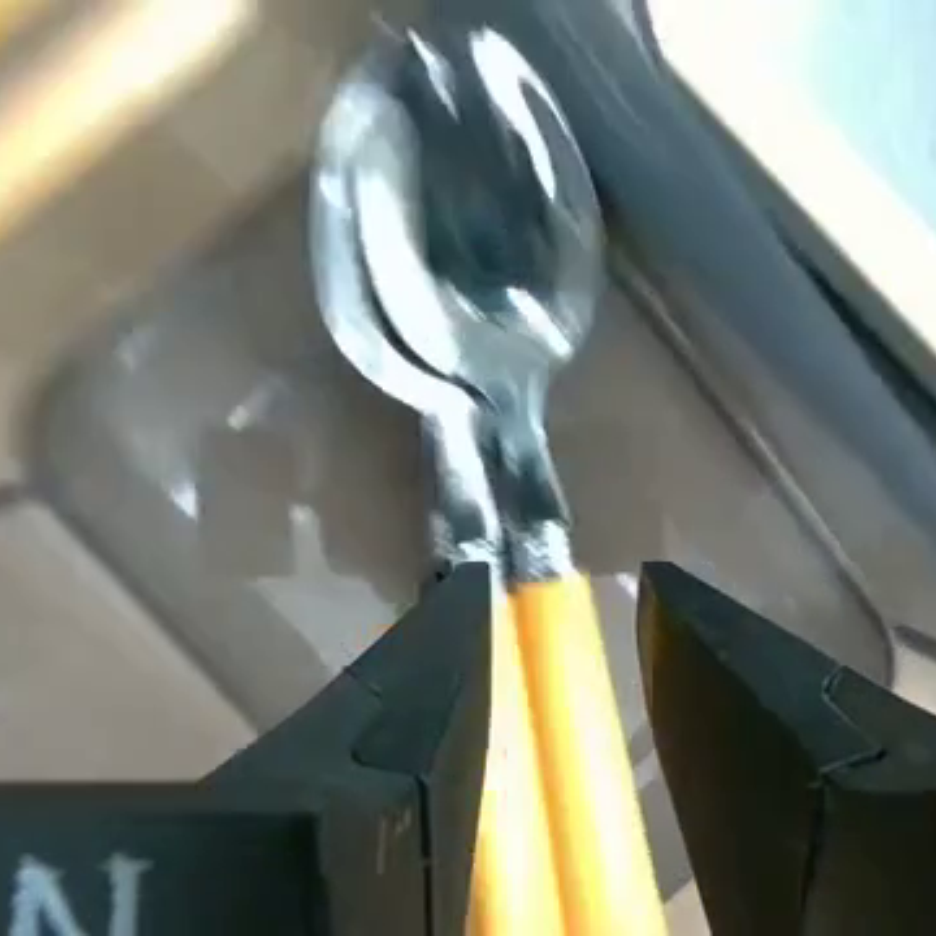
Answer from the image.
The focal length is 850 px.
jaws-to-spoon near <461, 193> translation ... 1.7cm to the left, then 4.8cm up, then 5.0cm forward
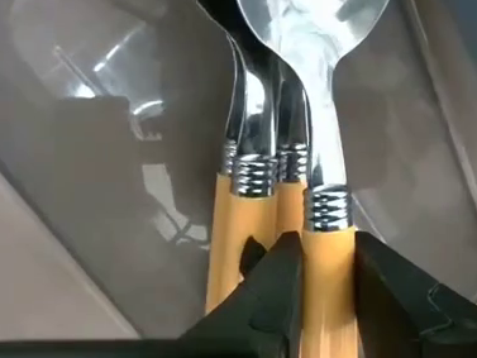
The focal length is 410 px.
jaws-to-orange-handled spoon near <323, 110> translation ... 0.4cm to the left, then 3.8cm up, then 0.1cm back
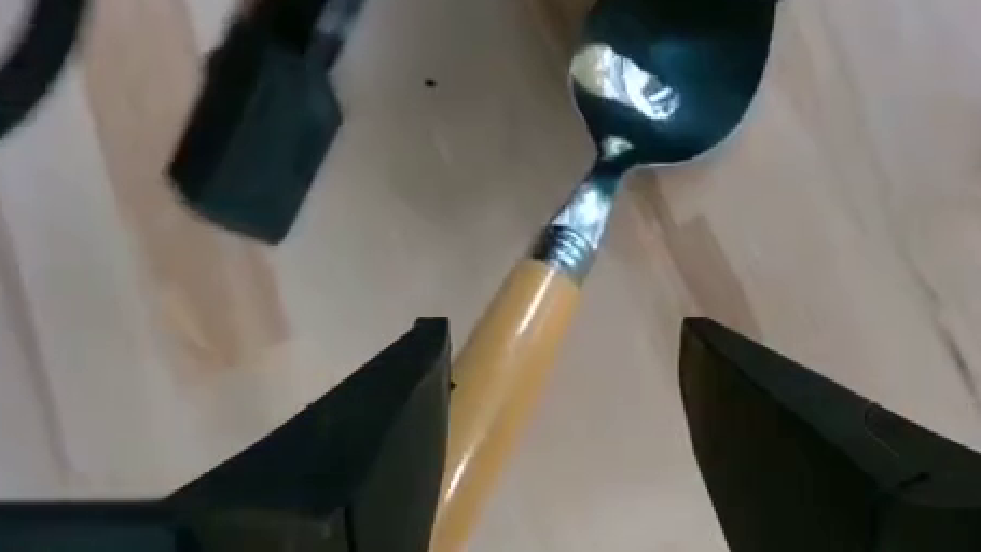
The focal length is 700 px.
jaws-to-smooth orange handle near <503, 369> translation ... 1.3cm to the left, then 1.2cm down, then 1.4cm forward
